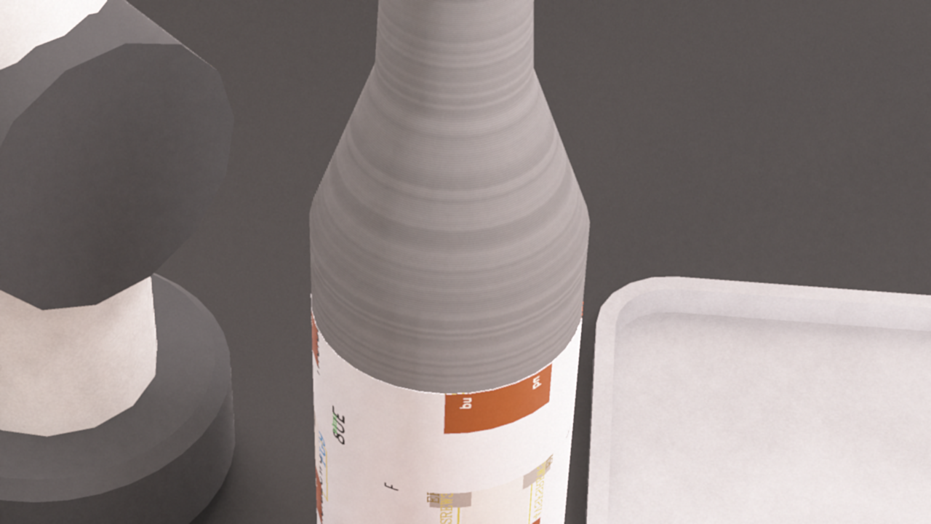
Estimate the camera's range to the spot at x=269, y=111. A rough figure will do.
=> 70cm
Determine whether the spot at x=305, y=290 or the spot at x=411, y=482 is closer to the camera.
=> the spot at x=411, y=482
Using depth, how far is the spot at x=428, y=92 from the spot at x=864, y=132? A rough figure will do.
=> 33cm
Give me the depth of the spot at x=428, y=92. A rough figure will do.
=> 41cm
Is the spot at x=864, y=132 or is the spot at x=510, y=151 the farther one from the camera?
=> the spot at x=864, y=132
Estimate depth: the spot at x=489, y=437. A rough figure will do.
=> 45cm
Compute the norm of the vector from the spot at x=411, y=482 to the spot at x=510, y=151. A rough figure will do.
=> 9cm
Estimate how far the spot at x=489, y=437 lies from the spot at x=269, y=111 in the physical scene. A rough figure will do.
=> 27cm
